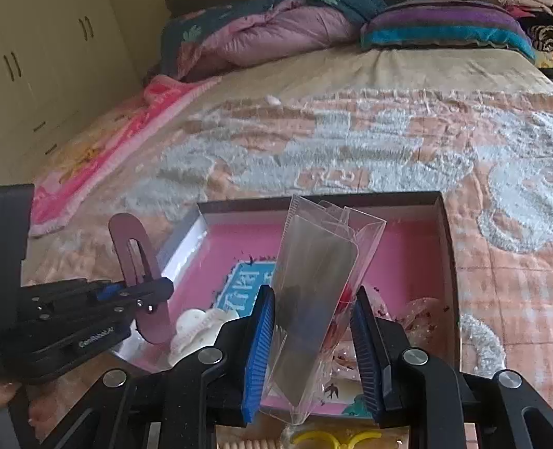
### Say which is nearer to the lens: the spot at pixel <274, 184> or the spot at pixel <247, 342>.
the spot at pixel <247, 342>

### Tell me if the spot at pixel <461, 91> is beyond 30 cm from the camera. (Y/N)
Y

### Which one is closer to the lens, the spot at pixel <549, 189> or the spot at pixel <245, 145>, in this image?
the spot at pixel <549, 189>

### Say the depth of the spot at pixel <82, 58>. Report lengths in cm.
202.9 cm

